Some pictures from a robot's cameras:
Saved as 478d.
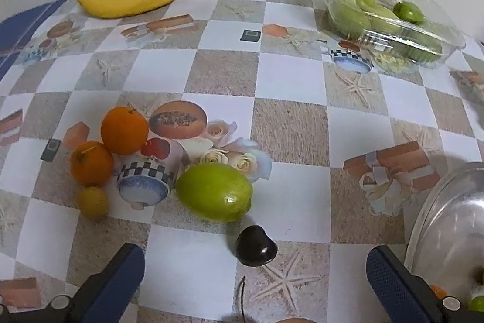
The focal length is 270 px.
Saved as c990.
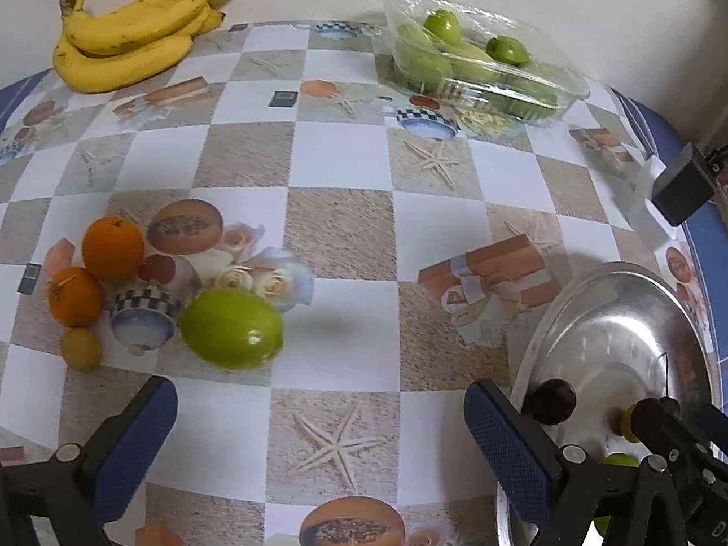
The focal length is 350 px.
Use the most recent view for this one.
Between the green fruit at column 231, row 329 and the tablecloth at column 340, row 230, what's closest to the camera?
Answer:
the green fruit
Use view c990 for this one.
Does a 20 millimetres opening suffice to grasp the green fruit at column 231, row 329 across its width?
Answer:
no
